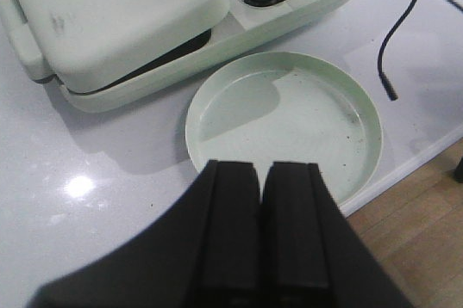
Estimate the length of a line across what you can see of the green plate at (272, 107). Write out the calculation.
Real size ~ 18.5 cm
Edge pixels: (193, 99), (381, 143)
Size in the image = sqrt((381 - 193)**2 + (143 - 99)**2) = 193 px
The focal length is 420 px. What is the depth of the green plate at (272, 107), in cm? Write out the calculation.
Distance from the camera = focal length * real size / size in the image = 420 * 18.5 / 193 = 40.3 cm
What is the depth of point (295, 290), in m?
0.070
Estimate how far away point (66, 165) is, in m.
0.391
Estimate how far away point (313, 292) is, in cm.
7.0
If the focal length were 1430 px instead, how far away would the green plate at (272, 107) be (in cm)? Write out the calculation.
Distance from the camera = focal length * real size / size in the image = 1430 * 18.5 / 193 = 137.1 cm
